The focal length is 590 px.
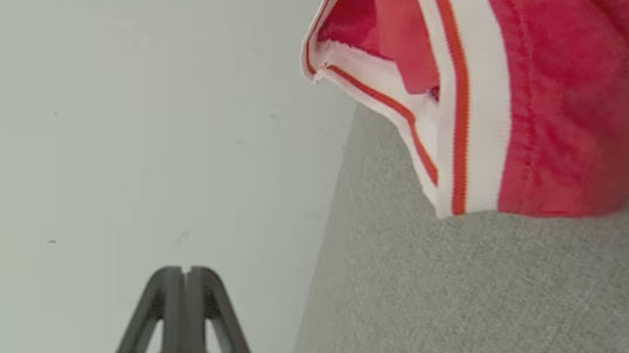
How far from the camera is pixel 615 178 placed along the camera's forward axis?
14.8 cm

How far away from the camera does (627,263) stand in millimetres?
182

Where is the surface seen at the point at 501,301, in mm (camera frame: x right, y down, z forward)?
(68, 47, 231)

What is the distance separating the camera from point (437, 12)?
0.157 m

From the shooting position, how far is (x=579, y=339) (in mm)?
193

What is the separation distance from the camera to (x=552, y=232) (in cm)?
21.2

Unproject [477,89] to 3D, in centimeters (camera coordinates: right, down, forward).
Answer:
(3.7, -2.0, 14.7)

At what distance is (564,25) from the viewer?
0.136 metres

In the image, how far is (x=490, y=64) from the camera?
5.73 inches

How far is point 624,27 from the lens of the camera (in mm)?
138

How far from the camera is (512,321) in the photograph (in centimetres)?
22.5

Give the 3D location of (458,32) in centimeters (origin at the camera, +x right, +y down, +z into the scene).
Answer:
(3.4, -3.5, 15.2)
